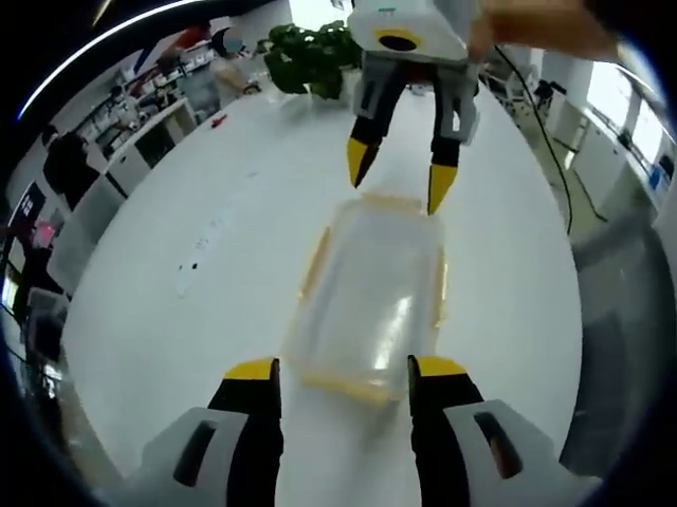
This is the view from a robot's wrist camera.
Tell me which of the white table at (212,264) and point (291,426) is more distant from the lens.

The white table at (212,264).

Camera distance of point (522,208)?

29.0 cm.

So how much further back is point (277,191) than point (381,265), then?

9.6 cm.

From the camera, how far is point (271,352)?

22.5 cm.

Let me know the depth of point (190,201).

39.7 cm.

What is the depth value of point (165,203)?

42.0 cm.

